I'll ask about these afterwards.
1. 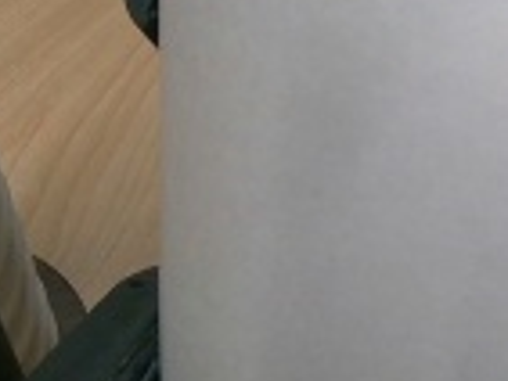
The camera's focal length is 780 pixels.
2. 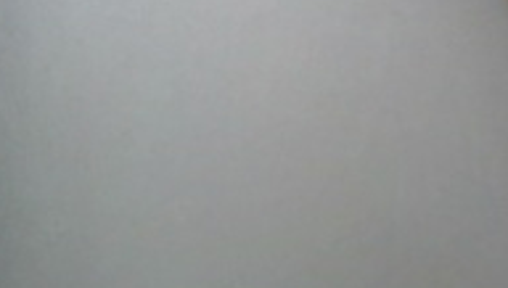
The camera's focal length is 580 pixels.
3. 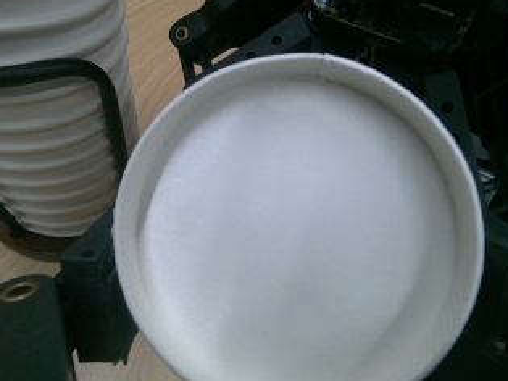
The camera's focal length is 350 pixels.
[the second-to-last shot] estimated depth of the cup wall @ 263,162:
0.052 m
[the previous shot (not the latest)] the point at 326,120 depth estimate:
0.054 m
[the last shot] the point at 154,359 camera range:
0.187 m
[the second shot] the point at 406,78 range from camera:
0.057 m
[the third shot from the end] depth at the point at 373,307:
0.058 m
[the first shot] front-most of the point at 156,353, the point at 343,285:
the point at 343,285
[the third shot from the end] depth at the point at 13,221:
0.187 m
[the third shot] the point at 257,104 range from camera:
0.070 m
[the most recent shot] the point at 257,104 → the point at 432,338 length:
0.055 m
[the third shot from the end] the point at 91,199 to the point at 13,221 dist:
0.096 m
